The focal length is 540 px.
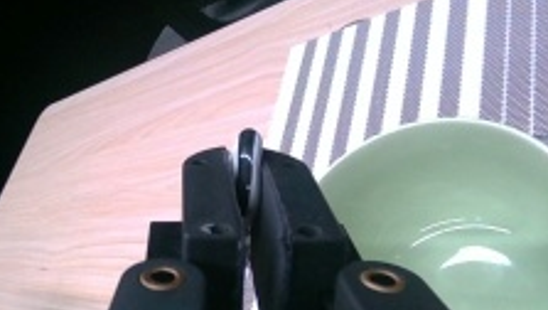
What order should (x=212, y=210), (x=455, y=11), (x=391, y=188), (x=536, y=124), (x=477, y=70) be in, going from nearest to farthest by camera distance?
(x=212, y=210)
(x=391, y=188)
(x=536, y=124)
(x=477, y=70)
(x=455, y=11)

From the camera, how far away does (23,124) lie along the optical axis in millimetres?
1366

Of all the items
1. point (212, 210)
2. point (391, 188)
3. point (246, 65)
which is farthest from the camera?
point (246, 65)

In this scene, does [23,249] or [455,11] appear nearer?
[455,11]

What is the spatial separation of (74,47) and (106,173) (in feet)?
3.635

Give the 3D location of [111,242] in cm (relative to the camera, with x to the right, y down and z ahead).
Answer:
(-14.6, 7.9, 46.5)

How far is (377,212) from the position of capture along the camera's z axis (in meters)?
0.257

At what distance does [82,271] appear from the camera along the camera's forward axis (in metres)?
0.473

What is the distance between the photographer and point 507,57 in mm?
313

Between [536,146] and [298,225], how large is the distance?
0.148 m

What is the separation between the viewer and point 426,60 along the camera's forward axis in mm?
348

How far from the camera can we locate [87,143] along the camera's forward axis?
610 millimetres

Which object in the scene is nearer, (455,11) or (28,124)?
(455,11)

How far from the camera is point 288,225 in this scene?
0.079 metres

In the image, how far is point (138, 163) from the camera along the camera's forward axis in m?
0.507

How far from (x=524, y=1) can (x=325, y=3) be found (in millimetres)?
162

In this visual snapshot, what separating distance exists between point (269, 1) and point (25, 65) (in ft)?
2.604

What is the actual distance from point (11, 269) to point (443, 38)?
50.3cm

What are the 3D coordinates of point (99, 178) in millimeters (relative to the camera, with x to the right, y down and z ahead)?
(-185, 25, 547)

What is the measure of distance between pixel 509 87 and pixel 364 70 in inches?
3.92

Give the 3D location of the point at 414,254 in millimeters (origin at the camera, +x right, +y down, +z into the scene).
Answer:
(64, 47, 264)

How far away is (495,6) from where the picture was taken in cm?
33.6

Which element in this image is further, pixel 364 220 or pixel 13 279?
pixel 13 279
